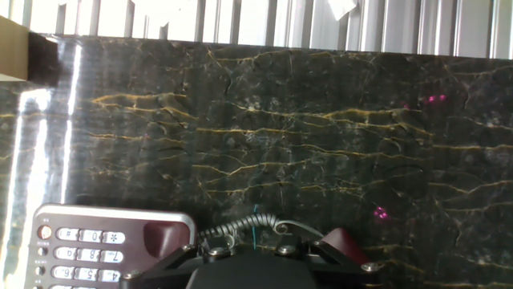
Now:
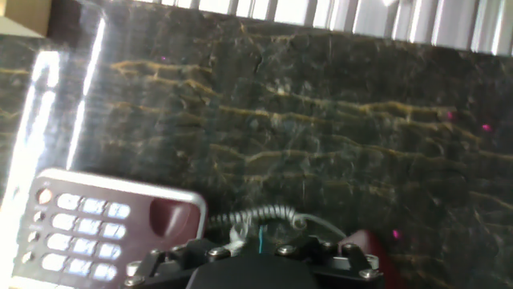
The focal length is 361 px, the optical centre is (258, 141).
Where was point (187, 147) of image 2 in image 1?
[172, 169]
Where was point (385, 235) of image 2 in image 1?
[358, 230]
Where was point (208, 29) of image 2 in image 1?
[178, 57]
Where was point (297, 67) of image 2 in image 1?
[264, 85]
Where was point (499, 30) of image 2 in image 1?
[442, 34]
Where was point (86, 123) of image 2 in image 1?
[75, 157]
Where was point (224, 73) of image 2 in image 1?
[198, 98]
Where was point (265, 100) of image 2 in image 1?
[238, 119]
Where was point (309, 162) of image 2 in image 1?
[283, 171]
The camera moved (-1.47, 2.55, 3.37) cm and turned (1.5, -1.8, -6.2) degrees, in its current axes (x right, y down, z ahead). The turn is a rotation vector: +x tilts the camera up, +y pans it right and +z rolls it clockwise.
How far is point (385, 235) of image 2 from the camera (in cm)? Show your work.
In image 1: (358, 230)
Lens distortion: small
Without the rotation = (358, 230) rotated by (-1.5, 1.8, 6.2) degrees = (360, 252)
Disparity in x = 360 − 385 = -25 px
Pixels from centre = 360 − 258 = 102 px
Depth = (focal length × move right − pixels from centre × move ahead) ÷ disparity = (361 × (-1.47) − 102 × 3.37) ÷ (-25) = (-530.67 − 343.74) ÷ (-25) = -874.41 ÷ (-25) = 35.0 cm
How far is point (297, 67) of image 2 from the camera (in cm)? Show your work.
In image 1: (264, 85)
Lens distortion: small
Without the rotation = (264, 85) rotated by (-1.5, 1.8, 6.2) degrees = (281, 96)
Disparity in y = 96 − 67 = 29 px
Pixels from centre = 96 − 141 = -45 px
Depth = (focal length × move down − pixels from centre × move ahead) ÷ disparity = (361 × 2.55 − (-45) × 3.37) ÷ 29 = (920.55 − (-151.65)) ÷ 29 = 1072.2 ÷ 29 = 37.0 cm
